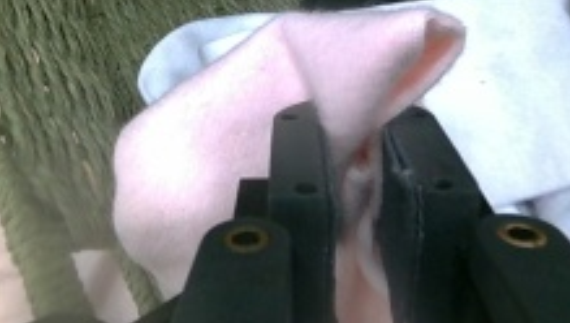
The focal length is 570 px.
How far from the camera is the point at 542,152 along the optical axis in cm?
18.4

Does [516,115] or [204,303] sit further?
[516,115]

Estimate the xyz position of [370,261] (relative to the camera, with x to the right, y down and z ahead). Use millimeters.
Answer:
(14, 16, 95)

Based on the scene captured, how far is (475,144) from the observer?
0.623 feet

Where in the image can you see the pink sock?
[321, 79]

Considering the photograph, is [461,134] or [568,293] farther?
[461,134]

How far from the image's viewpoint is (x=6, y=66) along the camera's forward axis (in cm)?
15.7

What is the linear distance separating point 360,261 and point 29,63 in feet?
0.421

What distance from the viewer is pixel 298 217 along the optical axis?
7.7cm

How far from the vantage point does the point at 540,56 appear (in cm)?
18.9

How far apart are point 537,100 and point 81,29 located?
0.580 ft

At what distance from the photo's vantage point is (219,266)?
0.067 meters

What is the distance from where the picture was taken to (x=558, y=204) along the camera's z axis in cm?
18.5

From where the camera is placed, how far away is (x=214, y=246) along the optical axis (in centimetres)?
7.1

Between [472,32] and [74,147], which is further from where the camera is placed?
[472,32]

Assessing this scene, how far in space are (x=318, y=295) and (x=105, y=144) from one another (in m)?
0.137

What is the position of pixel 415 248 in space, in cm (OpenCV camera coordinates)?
(1.8, 1.2, 7.8)

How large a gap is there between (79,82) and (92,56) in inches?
1.11
